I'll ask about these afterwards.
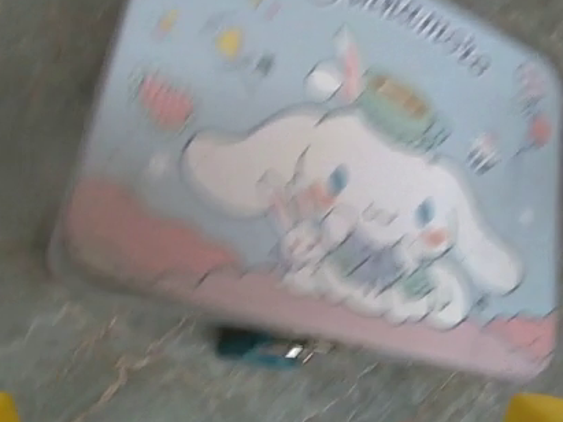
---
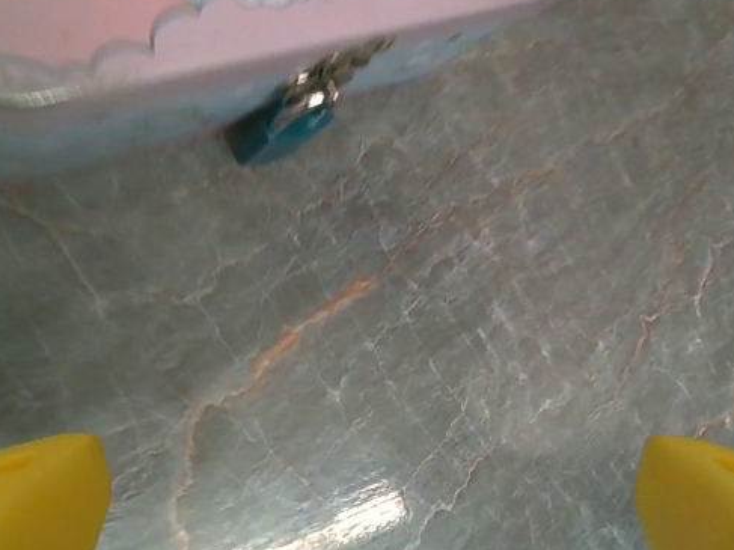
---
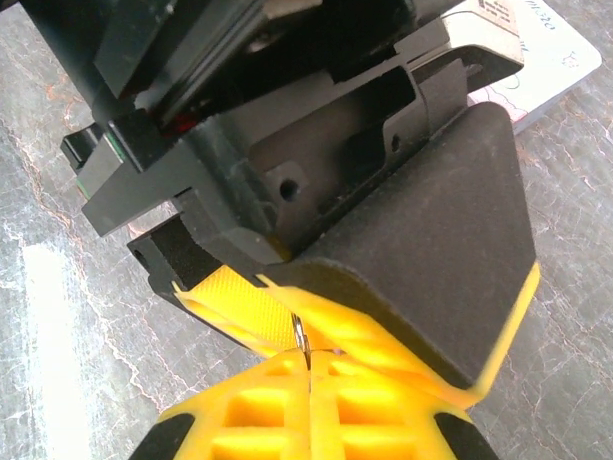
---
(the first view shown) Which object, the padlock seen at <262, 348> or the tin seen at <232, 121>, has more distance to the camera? the padlock
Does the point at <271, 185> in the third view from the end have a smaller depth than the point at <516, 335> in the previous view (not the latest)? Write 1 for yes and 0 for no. 1
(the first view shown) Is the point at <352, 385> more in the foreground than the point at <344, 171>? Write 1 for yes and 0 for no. 0
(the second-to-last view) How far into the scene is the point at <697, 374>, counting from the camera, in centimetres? 30.5 centimeters
